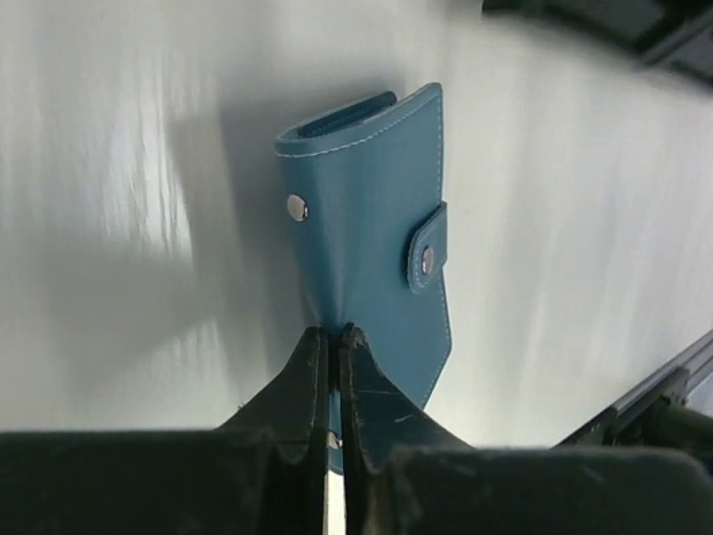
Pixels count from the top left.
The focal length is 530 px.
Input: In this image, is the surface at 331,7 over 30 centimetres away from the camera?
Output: no
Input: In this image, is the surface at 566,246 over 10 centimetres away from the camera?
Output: yes
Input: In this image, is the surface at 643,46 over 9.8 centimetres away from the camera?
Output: yes
